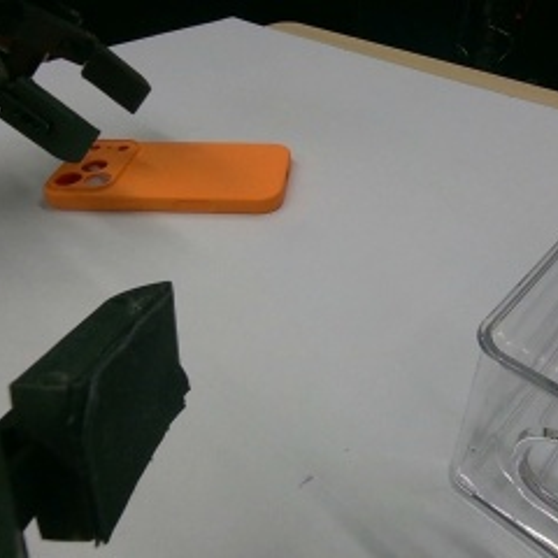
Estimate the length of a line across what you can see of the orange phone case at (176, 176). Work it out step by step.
Real size ≈ 15.3 cm
Endpoints: (54, 174), (287, 178)
Size in pixels = √((287 - 54)² + (178 - 174)²) = 233 px
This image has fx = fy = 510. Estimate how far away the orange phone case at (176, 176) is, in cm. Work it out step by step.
Distance = focal length · real size / size in pixels = 510 · 15.3 / 233 = 33.5 cm
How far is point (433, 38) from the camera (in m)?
1.619
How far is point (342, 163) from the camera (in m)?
0.360
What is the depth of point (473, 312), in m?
0.246
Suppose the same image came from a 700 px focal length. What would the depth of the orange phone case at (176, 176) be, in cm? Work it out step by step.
Distance = focal length · real size / size in pixels = 700 · 15.3 / 233 = 46.0 cm
